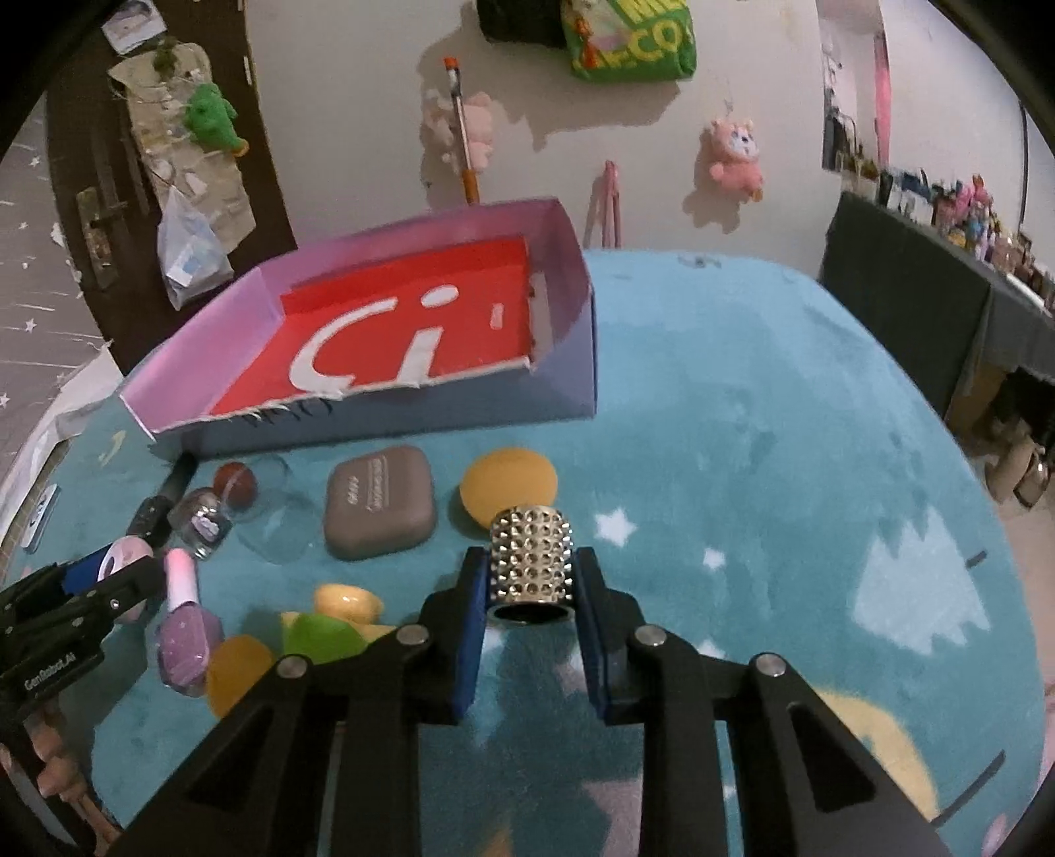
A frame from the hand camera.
Measured across, the studded metal cylinder located at (531, 540) comes to 2.3 centimetres.
Measured from the camera, the closer of the studded metal cylinder located at (531, 540) and the soft-looking orange puff located at (508, 484) is the studded metal cylinder.
A string stretched from the studded metal cylinder located at (531, 540) to the matte grey-brown case located at (379, 504) would measure 7.1 centimetres.
The distance from the camera to the matte grey-brown case located at (379, 504) is 15.2 centimetres.
